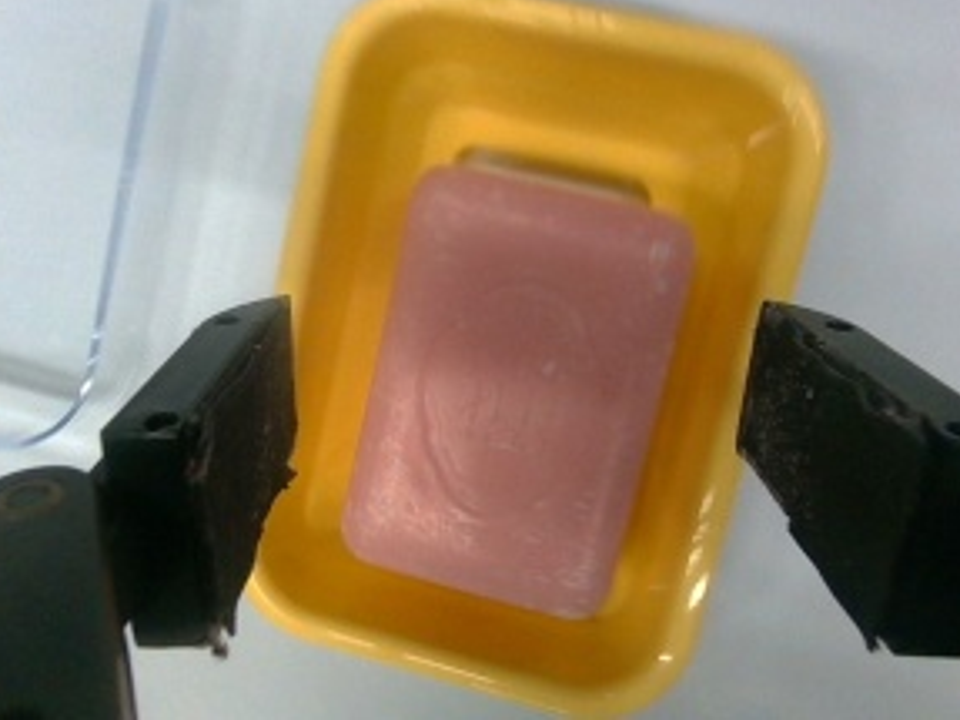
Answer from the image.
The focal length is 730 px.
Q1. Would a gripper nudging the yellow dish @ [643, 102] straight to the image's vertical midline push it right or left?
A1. left

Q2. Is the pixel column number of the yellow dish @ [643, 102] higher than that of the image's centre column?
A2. yes

